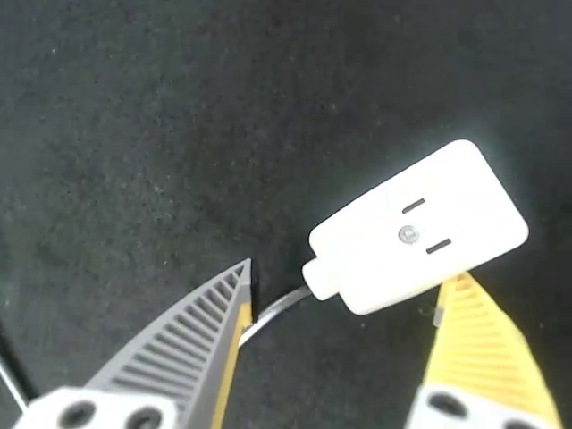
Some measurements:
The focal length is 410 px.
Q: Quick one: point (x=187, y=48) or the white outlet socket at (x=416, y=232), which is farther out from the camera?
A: point (x=187, y=48)
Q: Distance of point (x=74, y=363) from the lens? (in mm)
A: 152 millimeters
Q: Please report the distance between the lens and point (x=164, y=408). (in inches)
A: 2.9 inches
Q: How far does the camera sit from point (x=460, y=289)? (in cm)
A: 10.7 centimeters
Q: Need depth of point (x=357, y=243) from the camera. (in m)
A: 0.109 meters
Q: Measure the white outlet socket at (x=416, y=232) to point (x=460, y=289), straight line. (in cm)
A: 2.0 centimeters
